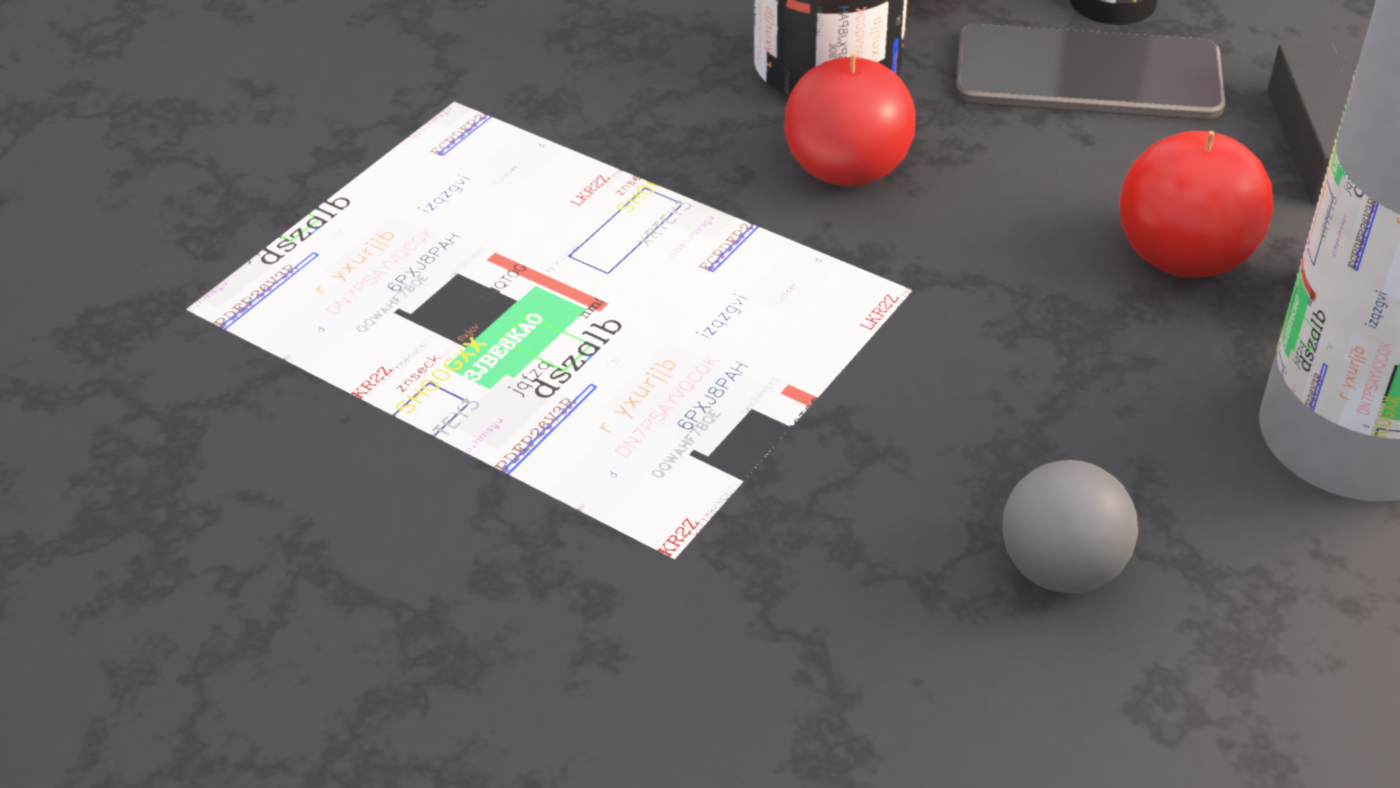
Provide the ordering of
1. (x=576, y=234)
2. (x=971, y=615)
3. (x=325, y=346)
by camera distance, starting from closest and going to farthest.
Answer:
(x=971, y=615) → (x=325, y=346) → (x=576, y=234)

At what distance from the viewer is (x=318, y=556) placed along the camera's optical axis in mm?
795

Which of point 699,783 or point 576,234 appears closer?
point 699,783

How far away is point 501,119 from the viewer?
3.353ft

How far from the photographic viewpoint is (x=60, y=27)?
109.5 cm

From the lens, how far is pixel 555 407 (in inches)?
33.78

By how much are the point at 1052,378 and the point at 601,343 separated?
0.218m

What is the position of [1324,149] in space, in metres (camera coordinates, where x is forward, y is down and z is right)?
(0.938, -0.126, 0.322)

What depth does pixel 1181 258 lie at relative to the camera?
0.885 meters

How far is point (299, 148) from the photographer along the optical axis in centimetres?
100.6

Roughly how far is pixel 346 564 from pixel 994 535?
11.15 inches

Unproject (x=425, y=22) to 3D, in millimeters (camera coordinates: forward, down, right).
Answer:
(1093, -223, -165)

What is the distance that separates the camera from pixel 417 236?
37.38 inches

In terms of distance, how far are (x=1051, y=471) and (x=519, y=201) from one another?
0.351 meters

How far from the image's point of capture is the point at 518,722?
2.399 feet

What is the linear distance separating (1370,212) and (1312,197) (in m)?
0.245

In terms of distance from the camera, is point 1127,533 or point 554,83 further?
point 554,83
